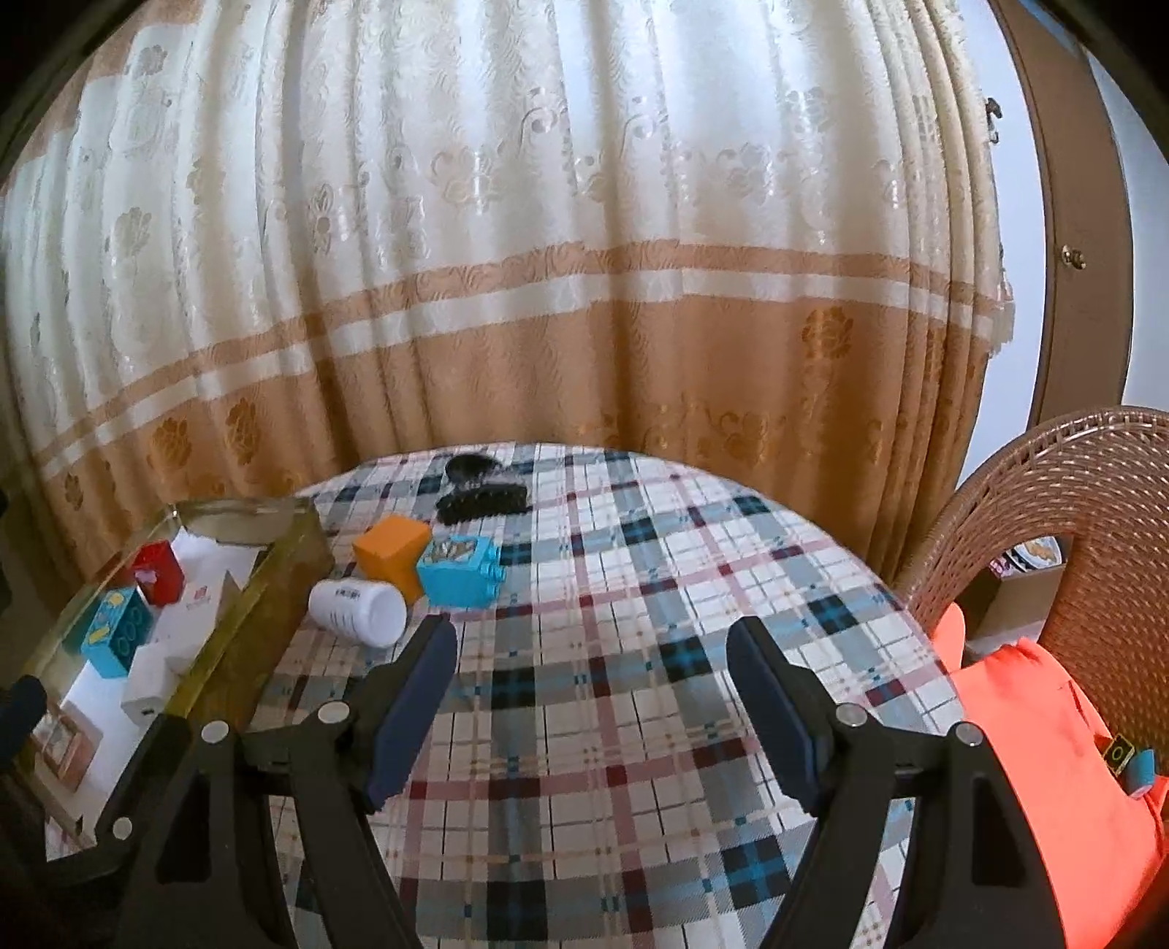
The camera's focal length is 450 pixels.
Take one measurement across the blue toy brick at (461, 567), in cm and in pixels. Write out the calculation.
Actual size ≈ 4.2 cm
Edge pixels: (461, 535), (461, 608)
Size in the image = 608 − 535 = 73 px
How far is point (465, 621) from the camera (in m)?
0.24
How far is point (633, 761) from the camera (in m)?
0.16
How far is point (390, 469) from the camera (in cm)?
40.2
